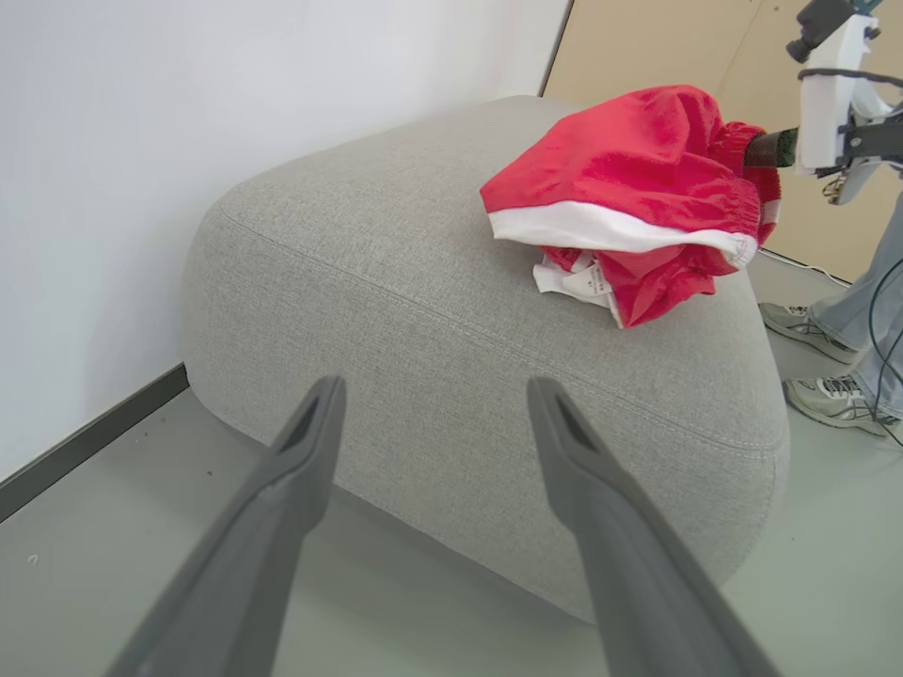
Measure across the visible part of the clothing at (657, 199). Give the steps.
Actual span: about 14.6 cm
Endpoints: (582, 110), (722, 276)
Apparent span = sqrt((722 - 582)^2 + (276 - 110)^2) = 217 px
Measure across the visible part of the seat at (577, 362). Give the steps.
Actual span: about 47.1 cm
Endpoints: (250, 179), (785, 478)
Apparent span = sqrt((785 - 250)^2 + (478 - 179)^2) = 613 px
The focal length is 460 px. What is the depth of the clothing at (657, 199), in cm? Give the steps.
Depth = focal length * actual span / apparent span = 460 * 14.6 / 217 = 30.9 cm
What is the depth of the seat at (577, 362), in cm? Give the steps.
Depth = focal length * actual span / apparent span = 460 * 47.1 / 613 = 35.3 cm
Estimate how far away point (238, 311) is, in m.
0.363
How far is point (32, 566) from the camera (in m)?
0.386
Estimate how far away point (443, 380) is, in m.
0.321
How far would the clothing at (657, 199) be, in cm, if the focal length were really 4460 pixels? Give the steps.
Depth = focal length * actual span / apparent span = 4460 * 14.6 / 217 = 300.1 cm
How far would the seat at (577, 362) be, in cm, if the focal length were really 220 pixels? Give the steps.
Depth = focal length * actual span / apparent span = 220 * 47.1 / 613 = 16.9 cm
